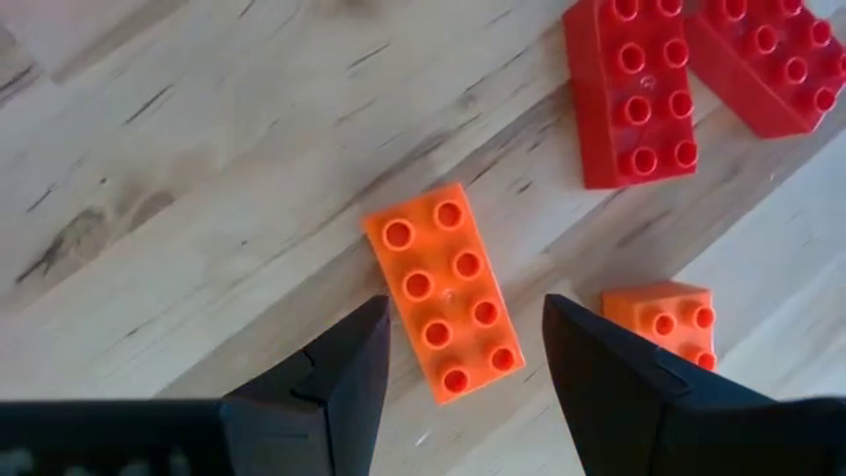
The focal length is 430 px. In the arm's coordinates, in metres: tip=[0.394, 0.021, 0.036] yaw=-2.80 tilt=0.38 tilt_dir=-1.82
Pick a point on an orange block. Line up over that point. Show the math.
Orange block: at (421, 233)
Going straight down, the gripper lands at: (449, 296)
Gap right in the image ≈ -0.009 m
Gap up in the image ≈ 0.020 m
Image right, in the arm's axes = (cos(yaw), sin(yaw)) = (cos(-2.80), sin(-2.80)) = (-0.942, -0.335)
Image up, in the arm's axes = (-sin(yaw), cos(yaw)) = (0.335, -0.942)
Move = gap right × image right + gap up × image up = -0.009 × (-0.942, -0.335) + 0.020 × (0.335, -0.942) = (0.015, -0.016) m
Target = tip + move = (0.394, 0.021) + (0.015, -0.016) = (0.409, 0.005) m
Distance to move = √(0.015² + (-0.016)²) = 0.022 m
Lined up already (within 0.02 m)? 0.022 ≥ 0.02, so no
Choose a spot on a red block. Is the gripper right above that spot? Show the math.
Red block: at (627, 46)
Going straight down, the gripper lands at: (449, 296)
Gap right in the image ≈ 0.055 m
Gap up in the image ≈ 0.078 m
Image right, in the arm's axes = (cos(yaw), sin(yaw)) = (cos(-2.80), sin(-2.80)) = (-0.942, -0.335)
Image up, in the arm's axes = (-sin(yaw), cos(yaw)) = (0.335, -0.942)
Move = gap right × image right + gap up × image up = 0.055 × (-0.942, -0.335) + 0.078 × (0.335, -0.942) = (-0.026, -0.092) m
Target = tip + move = (0.394, 0.021) + (-0.026, -0.092) = (0.368, -0.071) m
Distance to move = √((-0.026)² + (-0.092)²) = 0.096 m
Lined up (within 0.02 m)? 0.096 ≥ 0.02, so no
